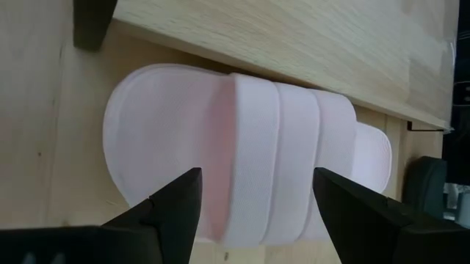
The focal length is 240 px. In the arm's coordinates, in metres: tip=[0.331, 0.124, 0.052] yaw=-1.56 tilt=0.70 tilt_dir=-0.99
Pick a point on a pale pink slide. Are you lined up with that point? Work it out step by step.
Pale pink slide: pixel (279, 147)
Spot straight below the gripper: (250, 173)
Gap right in the picture ≈ 0.016 m
Gap up in the picture ≈ 0.013 m
Picture right, in the arm's axes = (cos(yaw), sin(yaw)) = (cos(-1.56), sin(-1.56)) = (0.011, -1.000)
Picture up, in the arm's axes = (-sin(yaw), cos(yaw)) = (1.000, 0.011)
Move = gap right · picture right + gap up · picture up = 0.016 · (0.011, -1.000) + 0.013 · (1.000, 0.011) = (0.013, -0.016) m
Goal = tip + move = (0.331, 0.124) + (0.013, -0.016) = (0.344, 0.108) m
Distance to move = √(0.013² + (-0.016)²) = 0.021 m
Lined up (within 0.02 m)? 0.021 ≥ 0.02, so no
